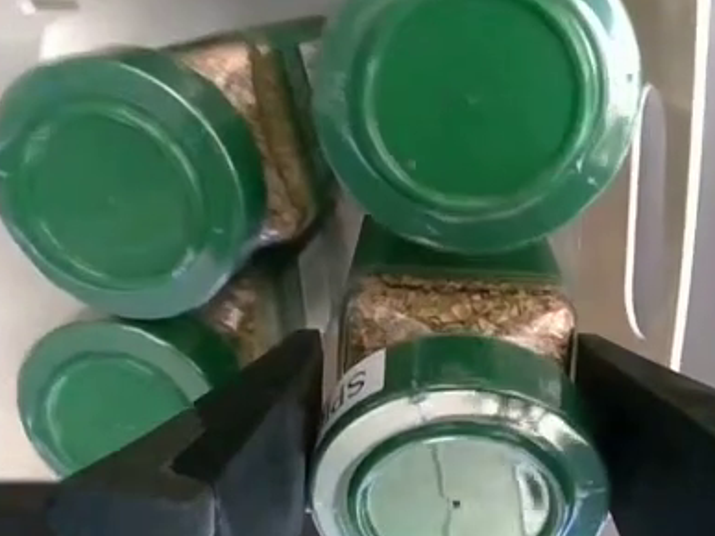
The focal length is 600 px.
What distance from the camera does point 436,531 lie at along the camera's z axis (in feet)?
0.280

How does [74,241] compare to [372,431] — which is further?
[74,241]

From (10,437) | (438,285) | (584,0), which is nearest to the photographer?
(584,0)

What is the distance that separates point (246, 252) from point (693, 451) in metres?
0.075

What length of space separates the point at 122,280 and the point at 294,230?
1.32 inches

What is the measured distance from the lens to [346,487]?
85mm

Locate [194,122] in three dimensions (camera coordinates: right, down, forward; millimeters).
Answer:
(-25, -22, 94)

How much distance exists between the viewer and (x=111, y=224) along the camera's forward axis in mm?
103

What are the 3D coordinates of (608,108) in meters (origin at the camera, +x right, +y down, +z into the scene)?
(0.035, -0.022, 0.080)

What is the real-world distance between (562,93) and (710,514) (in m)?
0.055

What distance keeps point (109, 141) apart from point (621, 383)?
0.282 ft

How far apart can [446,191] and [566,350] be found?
0.034 meters

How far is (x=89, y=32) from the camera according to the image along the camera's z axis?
203 millimetres

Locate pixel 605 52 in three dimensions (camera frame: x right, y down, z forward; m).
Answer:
(0.033, -0.029, 0.078)

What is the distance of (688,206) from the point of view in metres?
0.115

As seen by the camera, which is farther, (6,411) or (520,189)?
(6,411)

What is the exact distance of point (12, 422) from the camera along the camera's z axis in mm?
189

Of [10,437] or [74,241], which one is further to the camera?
[10,437]

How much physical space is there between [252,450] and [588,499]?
0.047 m

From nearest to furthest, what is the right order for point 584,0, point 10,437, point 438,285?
1. point 584,0
2. point 438,285
3. point 10,437

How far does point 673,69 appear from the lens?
4.34 inches

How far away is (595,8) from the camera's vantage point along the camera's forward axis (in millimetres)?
77

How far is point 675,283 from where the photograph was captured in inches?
4.86
